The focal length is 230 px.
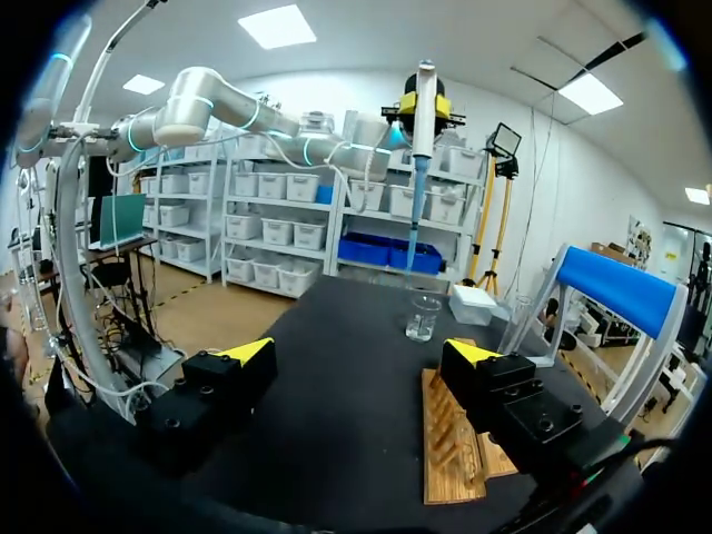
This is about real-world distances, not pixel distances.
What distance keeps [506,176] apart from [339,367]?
213.2cm

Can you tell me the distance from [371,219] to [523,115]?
227.2cm

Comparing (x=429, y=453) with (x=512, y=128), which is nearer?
(x=429, y=453)

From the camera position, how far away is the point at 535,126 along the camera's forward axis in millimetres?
1854

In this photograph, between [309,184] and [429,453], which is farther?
[309,184]

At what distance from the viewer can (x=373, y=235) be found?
7.930 ft

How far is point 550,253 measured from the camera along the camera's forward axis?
216.2 cm

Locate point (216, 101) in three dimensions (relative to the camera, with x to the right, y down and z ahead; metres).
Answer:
(-0.340, -0.373, 0.381)

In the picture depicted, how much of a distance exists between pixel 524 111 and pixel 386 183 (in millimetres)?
1986

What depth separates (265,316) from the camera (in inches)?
72.29

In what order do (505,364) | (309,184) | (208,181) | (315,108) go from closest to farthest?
(505,364), (309,184), (208,181), (315,108)

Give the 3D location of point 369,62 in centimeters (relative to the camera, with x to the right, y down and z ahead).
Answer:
(10.1, -212.9, 187.4)

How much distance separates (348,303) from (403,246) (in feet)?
5.542

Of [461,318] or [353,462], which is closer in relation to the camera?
[353,462]

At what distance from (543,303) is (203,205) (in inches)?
134.84

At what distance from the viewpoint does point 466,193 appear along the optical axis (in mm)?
2022

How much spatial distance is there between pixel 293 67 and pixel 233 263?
7.771ft

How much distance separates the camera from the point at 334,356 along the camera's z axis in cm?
39.1

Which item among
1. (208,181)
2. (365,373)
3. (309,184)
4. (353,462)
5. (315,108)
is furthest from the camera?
(315,108)

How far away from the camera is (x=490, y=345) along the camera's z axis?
0.461m

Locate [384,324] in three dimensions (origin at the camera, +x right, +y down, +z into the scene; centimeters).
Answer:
(5.5, 14.9, 52.9)

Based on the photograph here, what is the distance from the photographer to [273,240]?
2083mm

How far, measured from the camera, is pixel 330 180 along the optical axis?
2.282 m
